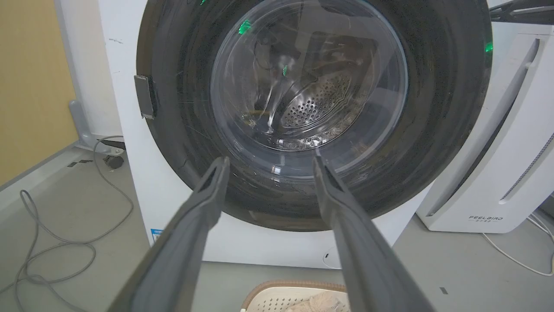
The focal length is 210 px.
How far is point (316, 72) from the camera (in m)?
0.363
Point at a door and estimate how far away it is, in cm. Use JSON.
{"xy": [437, 108], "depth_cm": 30.2}
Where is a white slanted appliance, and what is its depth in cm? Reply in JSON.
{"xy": [497, 164], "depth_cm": 58.7}
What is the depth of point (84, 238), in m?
0.591
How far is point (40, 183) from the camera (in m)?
0.747
